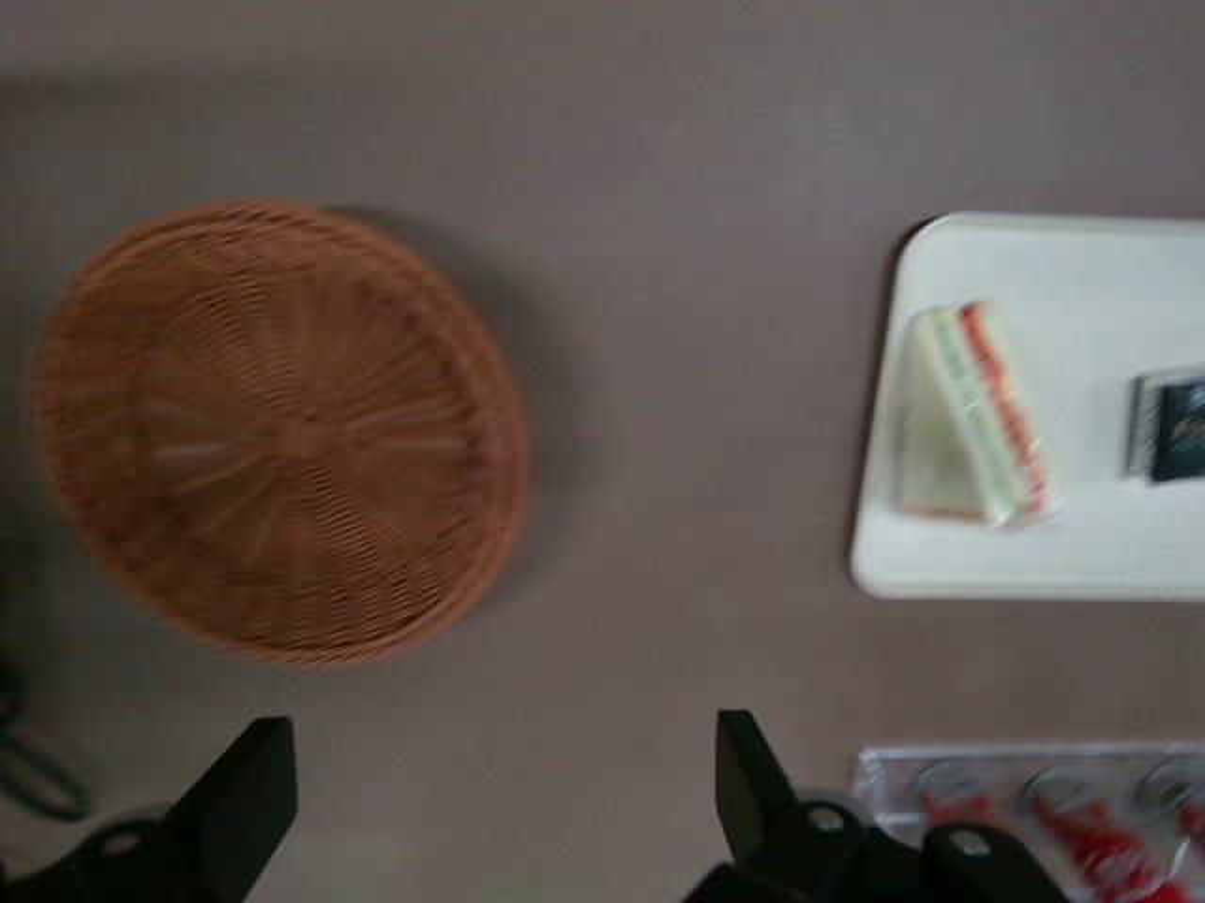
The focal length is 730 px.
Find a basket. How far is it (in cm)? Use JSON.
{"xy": [283, 433], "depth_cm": 47.2}
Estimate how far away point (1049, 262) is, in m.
0.461
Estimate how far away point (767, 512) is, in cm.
51.4
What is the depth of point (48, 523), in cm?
50.2
